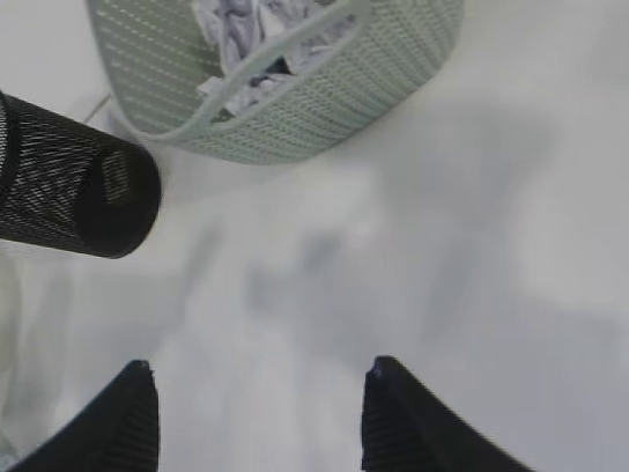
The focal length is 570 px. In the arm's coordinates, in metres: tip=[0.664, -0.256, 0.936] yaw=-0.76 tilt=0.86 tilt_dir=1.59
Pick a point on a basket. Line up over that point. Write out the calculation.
Basket: pixel (353, 81)
Where the gripper would land: (472, 355)
Gap right in the image ≈ -0.024 m
Gap up in the image ≈ 0.108 m
Image right, in the arm's axes = (cos(yaw), sin(yaw)) = (cos(-0.76), sin(-0.76)) = (0.725, -0.689)
Image up, in the arm's axes = (-sin(yaw), cos(yaw)) = (0.689, 0.725)
Move = gap right × image right + gap up × image up = -0.024 × (0.725, -0.689) + 0.108 × (0.689, 0.725) = (0.057, 0.095) m
Target = tip + move = (0.664, -0.256) + (0.057, 0.095) = (0.721, -0.161) m
Distance to move = √(0.057² + 0.095²) = 0.111 m
Lined up to begin with (within 0.02 m)? 0.111 ≥ 0.02, so no
